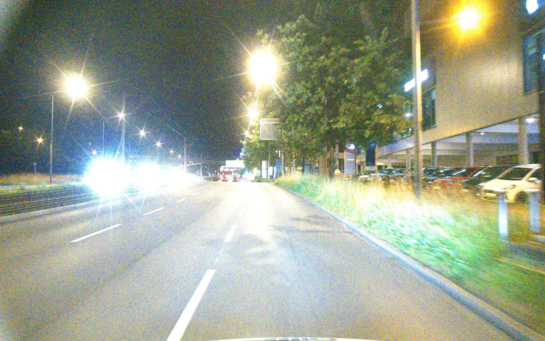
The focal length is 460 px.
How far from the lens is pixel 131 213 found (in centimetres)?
1599

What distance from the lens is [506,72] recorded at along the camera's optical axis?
25.2 meters

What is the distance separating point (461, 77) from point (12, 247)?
28.8m

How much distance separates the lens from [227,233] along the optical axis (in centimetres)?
1108

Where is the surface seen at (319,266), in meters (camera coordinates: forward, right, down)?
(7.48, 0.69, 1.53)

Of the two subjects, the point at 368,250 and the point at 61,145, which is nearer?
the point at 368,250

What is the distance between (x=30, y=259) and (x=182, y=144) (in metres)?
72.8

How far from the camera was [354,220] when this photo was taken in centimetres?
1343

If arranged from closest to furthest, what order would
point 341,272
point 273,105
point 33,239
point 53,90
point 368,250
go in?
point 341,272
point 368,250
point 33,239
point 273,105
point 53,90

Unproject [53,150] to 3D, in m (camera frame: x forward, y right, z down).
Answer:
(69.04, -33.65, -2.42)

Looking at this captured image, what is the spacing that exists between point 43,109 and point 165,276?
73317 mm

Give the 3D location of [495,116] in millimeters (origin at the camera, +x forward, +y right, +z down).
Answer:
(26375, 12557, -2781)

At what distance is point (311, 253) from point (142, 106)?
32.5 metres

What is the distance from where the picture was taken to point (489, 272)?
594cm

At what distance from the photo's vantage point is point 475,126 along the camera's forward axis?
94.0 feet

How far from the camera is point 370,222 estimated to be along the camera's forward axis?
1189 cm

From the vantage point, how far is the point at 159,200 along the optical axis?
22.2 meters

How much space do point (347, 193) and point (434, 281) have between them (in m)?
11.8

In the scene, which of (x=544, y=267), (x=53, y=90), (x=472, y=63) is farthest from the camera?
(x=53, y=90)

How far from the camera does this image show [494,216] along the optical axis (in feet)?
24.6

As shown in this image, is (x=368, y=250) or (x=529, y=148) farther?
(x=529, y=148)

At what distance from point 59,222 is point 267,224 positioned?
580 centimetres

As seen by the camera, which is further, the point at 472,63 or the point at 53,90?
the point at 53,90
